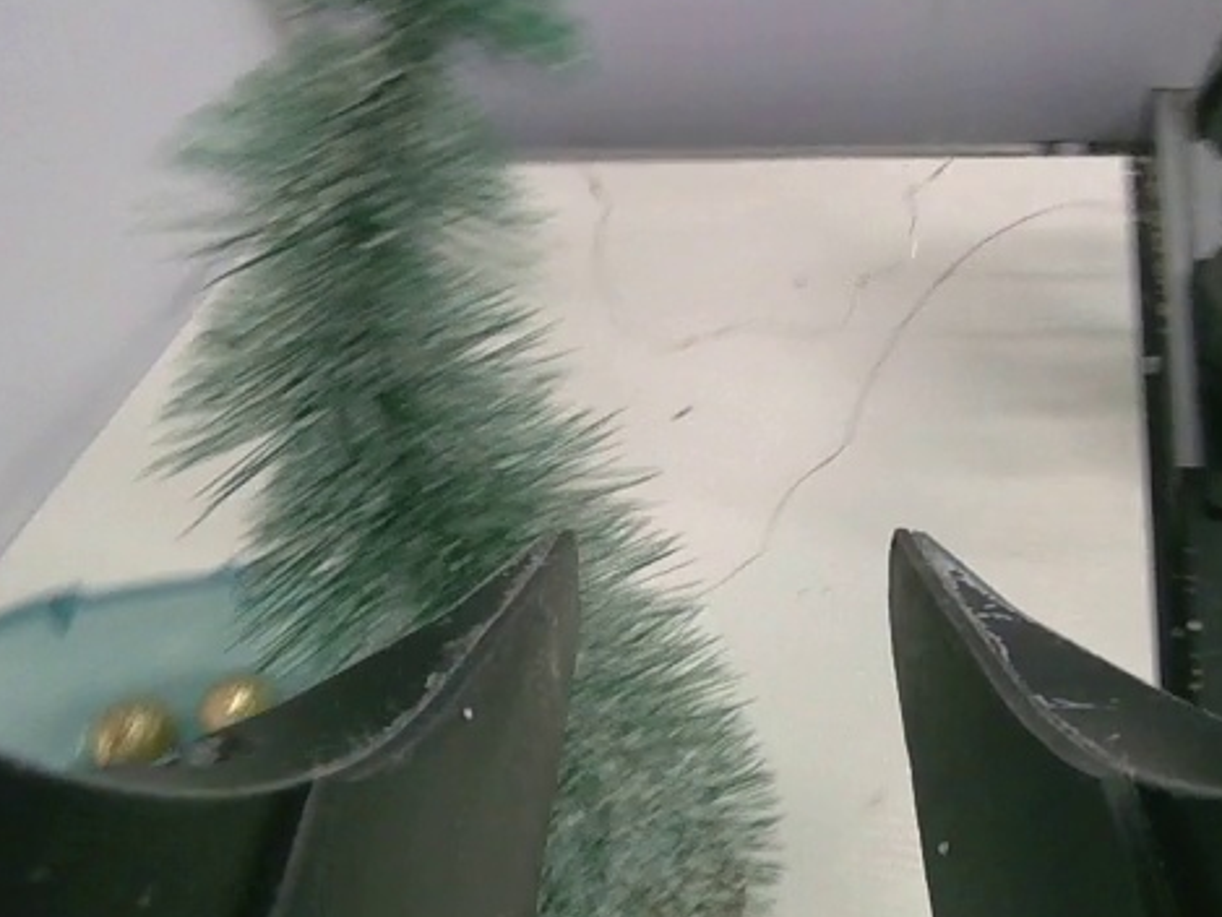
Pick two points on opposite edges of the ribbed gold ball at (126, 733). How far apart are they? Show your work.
True span ≈ 4.1 cm
Edge pixels: (89, 733), (175, 733)
Span in the image = 175 - 89 = 86 px
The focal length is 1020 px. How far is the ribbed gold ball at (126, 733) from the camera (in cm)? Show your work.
Distance = focal length × true span / span in the image = 1020 × 4.1 / 86 = 48.6 cm
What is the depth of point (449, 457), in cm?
25.4
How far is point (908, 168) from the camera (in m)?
0.776
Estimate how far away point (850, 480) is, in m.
0.587
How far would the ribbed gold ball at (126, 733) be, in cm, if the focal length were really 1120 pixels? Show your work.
Distance = focal length × true span / span in the image = 1120 × 4.1 / 86 = 53.4 cm
